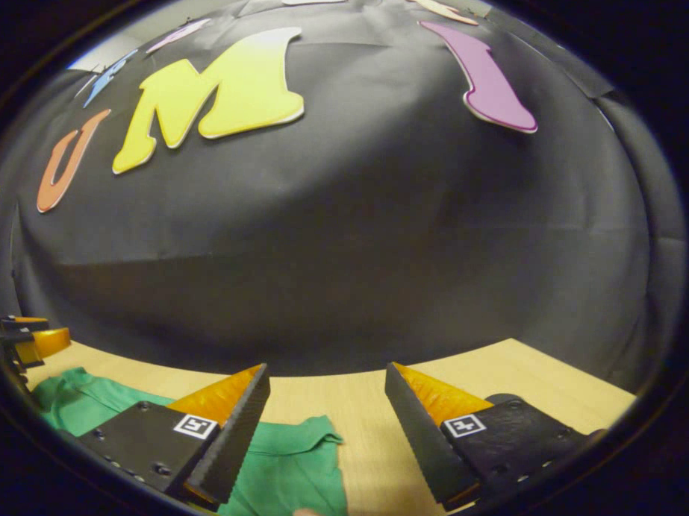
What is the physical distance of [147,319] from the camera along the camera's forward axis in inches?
9.33

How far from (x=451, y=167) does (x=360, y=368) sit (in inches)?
11.74

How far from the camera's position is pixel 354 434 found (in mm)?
161

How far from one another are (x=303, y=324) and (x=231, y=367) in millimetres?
135

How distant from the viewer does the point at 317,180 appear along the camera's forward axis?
22.9 cm

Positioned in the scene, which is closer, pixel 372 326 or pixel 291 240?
pixel 291 240

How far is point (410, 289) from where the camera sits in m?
0.258

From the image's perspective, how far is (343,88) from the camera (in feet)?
0.718

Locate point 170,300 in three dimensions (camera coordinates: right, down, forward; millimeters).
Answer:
(-220, 61, 239)

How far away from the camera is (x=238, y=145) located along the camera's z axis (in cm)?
22.6

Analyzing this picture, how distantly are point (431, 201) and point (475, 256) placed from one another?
0.091 meters

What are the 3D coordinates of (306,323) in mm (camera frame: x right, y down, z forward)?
(-43, 84, 259)

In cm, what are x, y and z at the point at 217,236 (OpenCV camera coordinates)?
(-13.8, -2.8, 23.2)

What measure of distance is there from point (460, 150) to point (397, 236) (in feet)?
0.468

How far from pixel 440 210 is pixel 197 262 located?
0.279 metres

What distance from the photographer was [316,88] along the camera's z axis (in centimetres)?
22.0

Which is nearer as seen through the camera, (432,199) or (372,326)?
(432,199)

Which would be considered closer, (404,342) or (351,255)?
(351,255)

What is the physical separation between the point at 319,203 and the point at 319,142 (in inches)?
3.10

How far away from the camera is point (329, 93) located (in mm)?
220

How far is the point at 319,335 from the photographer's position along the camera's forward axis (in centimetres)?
26.3
